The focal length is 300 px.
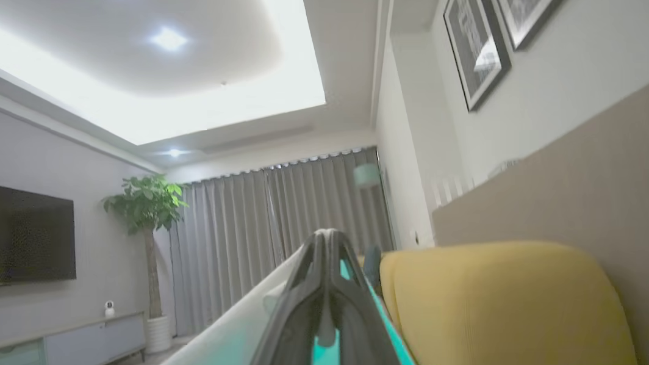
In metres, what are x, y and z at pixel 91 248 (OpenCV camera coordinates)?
(-2.264, 0.638, 2.818)

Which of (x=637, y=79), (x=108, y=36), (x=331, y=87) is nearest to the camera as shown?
(x=637, y=79)

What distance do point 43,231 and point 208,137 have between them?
1891mm

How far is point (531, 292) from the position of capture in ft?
1.647

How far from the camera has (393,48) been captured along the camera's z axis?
2242 millimetres

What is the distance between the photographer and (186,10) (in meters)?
2.199

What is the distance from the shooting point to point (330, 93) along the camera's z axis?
332.7cm

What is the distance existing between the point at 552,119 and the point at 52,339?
10.382 ft

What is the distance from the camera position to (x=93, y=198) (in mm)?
3015

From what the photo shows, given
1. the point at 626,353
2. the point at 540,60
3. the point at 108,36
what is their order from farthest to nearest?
the point at 108,36 > the point at 540,60 > the point at 626,353

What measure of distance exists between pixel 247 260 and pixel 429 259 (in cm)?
349.2

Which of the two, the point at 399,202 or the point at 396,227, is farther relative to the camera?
the point at 396,227

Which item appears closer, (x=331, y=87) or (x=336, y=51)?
(x=336, y=51)

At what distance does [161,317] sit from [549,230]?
369.5 cm

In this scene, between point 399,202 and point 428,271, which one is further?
point 399,202

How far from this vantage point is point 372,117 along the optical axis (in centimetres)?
388.5

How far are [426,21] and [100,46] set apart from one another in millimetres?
2401

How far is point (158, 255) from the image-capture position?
3.694 m

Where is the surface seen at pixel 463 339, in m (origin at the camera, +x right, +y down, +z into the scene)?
(0.259, 0.291, 0.525)

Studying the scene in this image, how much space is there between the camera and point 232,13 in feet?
7.465

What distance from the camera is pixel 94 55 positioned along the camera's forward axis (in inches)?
95.63

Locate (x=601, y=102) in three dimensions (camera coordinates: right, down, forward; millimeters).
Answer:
(798, -231, 869)

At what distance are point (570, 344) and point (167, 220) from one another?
363.8cm
